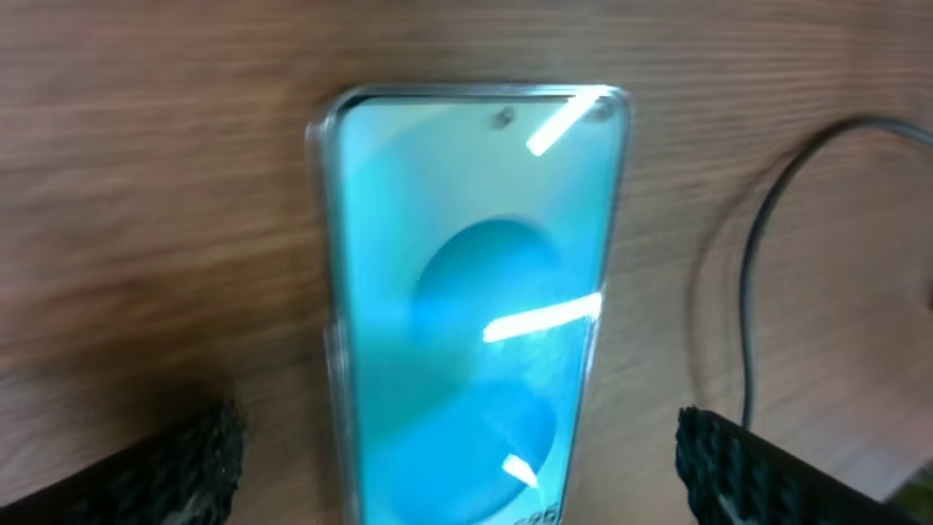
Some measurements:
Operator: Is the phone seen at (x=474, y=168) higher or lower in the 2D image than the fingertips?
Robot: Higher
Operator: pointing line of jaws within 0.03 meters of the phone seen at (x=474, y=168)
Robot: No
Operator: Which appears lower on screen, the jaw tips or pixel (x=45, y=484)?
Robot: Pixel (x=45, y=484)
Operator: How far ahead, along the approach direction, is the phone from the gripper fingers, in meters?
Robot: 0.028
